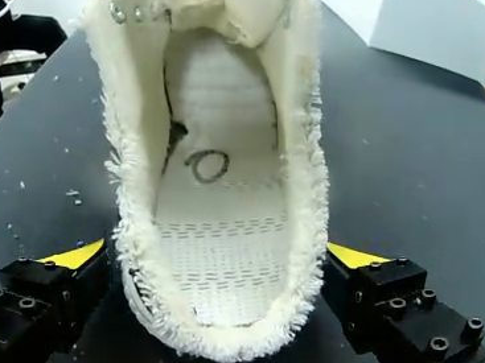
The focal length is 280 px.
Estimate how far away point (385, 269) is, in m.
0.067
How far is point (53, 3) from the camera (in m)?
1.298
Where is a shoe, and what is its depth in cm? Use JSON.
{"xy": [206, 48], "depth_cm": 16.1}
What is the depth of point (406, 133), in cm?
19.8
